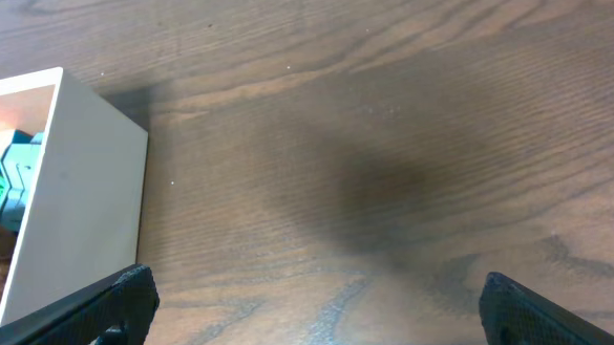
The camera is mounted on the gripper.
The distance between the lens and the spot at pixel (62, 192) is 22cm.
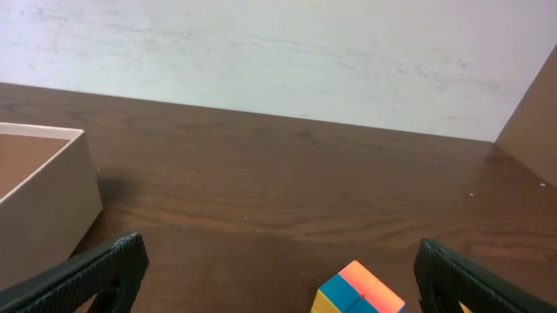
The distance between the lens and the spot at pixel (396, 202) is 40cm.
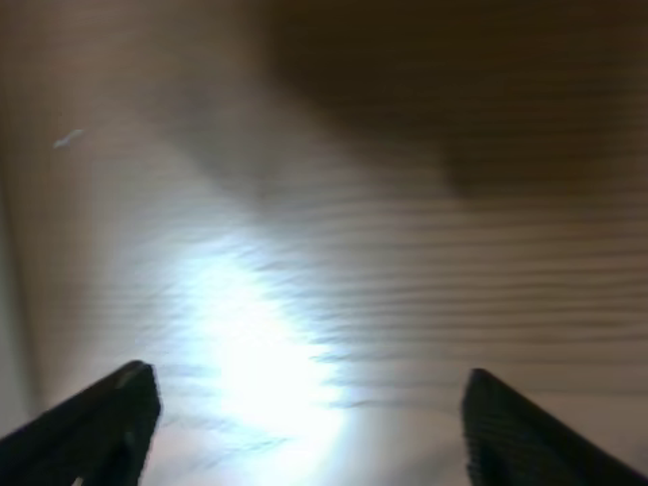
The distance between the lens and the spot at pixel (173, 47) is 13cm.
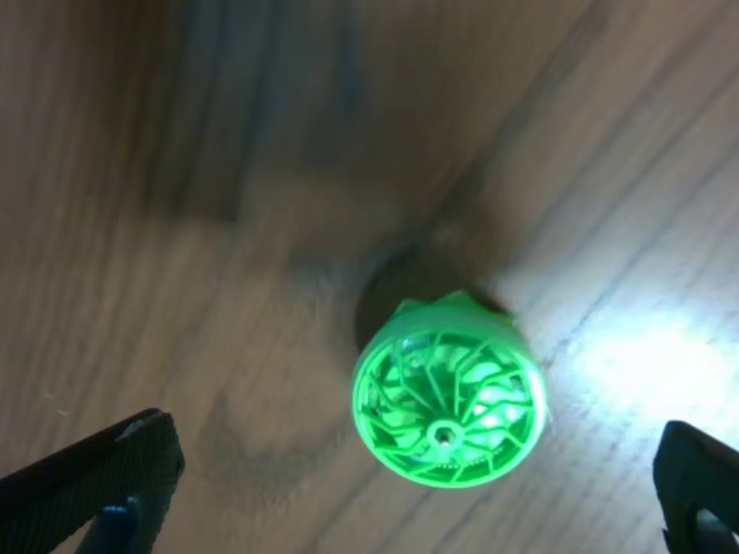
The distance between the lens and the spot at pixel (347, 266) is 15cm.
